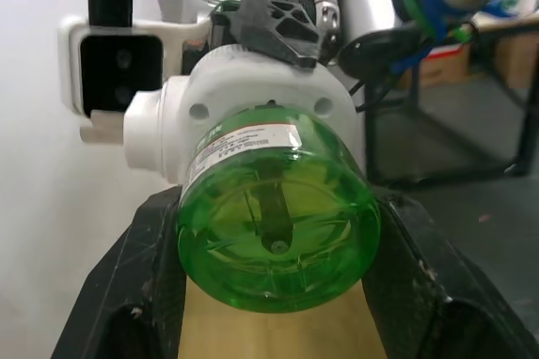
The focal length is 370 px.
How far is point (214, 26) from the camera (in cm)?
17.2
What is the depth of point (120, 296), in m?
0.059
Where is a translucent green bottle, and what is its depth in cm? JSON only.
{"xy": [278, 220], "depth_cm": 7.3}
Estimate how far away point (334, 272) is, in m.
0.076
